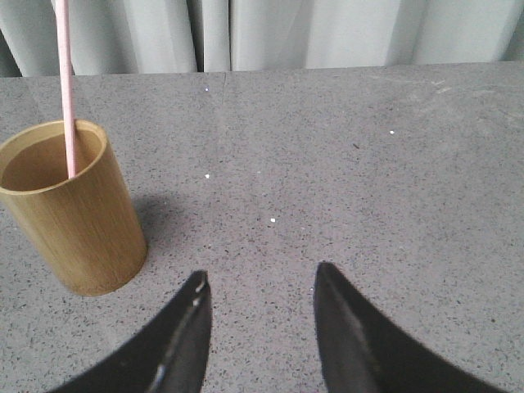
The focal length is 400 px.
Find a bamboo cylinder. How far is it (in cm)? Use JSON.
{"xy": [79, 220], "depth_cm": 28.2}
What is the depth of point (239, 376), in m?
0.298
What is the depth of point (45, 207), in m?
0.264
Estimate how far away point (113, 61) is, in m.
0.639
